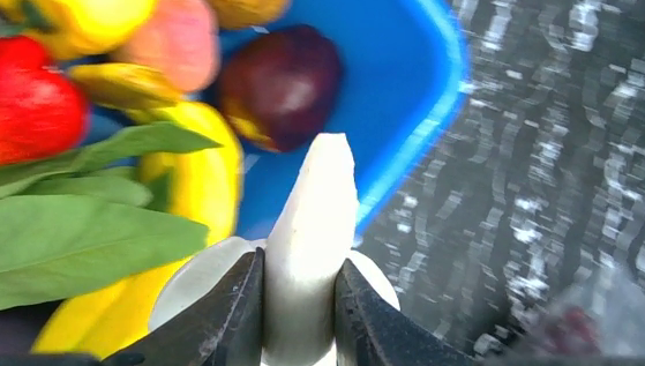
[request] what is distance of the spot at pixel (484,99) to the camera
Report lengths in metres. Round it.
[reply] 0.44 m
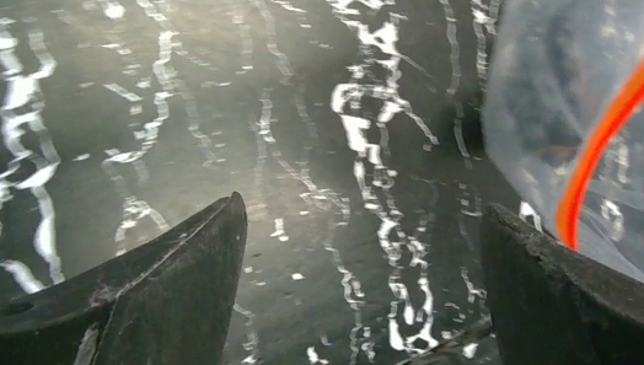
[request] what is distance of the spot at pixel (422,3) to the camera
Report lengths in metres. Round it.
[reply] 0.37 m
